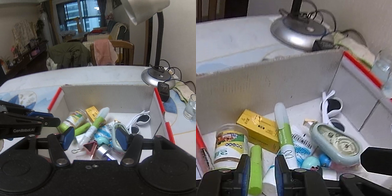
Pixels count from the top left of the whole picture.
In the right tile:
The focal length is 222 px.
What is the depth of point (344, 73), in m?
0.374
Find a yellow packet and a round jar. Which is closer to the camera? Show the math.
Yellow packet: pixel (259, 130), depth: about 31.2 cm
Round jar: pixel (229, 145), depth: about 27.1 cm
Depths: 27.1 < 31.2
Closer: round jar
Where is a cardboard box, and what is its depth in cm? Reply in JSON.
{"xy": [256, 82], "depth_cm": 31.1}
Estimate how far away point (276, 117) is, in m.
0.312
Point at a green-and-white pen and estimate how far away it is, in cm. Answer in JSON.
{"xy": [284, 135], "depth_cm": 29.1}
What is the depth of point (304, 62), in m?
0.336
